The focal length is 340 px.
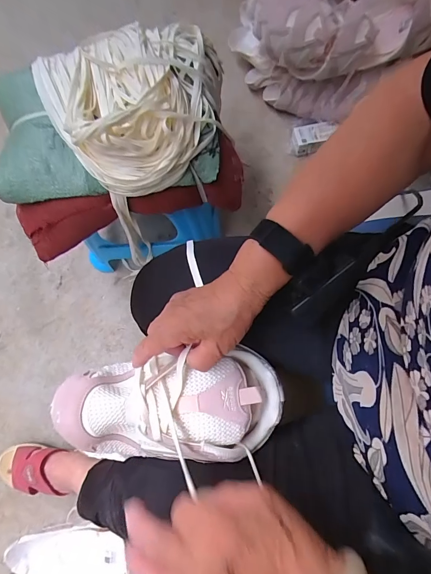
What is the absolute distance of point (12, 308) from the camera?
0.781 metres

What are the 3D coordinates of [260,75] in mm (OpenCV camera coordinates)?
(121, -565, 898)

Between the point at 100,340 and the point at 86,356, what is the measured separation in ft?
0.143

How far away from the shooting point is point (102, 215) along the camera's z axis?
1.715 ft

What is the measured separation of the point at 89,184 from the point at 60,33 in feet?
2.429

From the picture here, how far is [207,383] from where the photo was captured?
1.076ft

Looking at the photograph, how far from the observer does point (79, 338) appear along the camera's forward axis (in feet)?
2.453

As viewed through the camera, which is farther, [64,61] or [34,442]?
[34,442]

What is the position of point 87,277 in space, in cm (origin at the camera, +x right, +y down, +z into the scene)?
(-30.4, -2.3, 79.3)

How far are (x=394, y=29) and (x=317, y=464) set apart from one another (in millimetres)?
858

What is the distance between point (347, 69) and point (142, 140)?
528 millimetres

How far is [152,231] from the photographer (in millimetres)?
826

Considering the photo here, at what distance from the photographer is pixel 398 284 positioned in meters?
0.296

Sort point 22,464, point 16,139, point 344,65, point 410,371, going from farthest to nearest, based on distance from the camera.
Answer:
1. point 344,65
2. point 22,464
3. point 16,139
4. point 410,371

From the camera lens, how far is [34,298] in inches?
30.95

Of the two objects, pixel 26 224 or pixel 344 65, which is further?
pixel 344 65

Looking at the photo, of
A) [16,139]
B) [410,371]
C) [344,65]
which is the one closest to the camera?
[410,371]

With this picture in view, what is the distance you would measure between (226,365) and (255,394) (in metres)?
0.040

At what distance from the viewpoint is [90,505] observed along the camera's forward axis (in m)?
0.454

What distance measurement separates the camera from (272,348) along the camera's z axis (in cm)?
37.0

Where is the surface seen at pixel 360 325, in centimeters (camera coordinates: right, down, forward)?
(13.4, 3.6, 31.2)

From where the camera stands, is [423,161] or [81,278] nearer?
[423,161]

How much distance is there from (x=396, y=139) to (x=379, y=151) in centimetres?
1.3
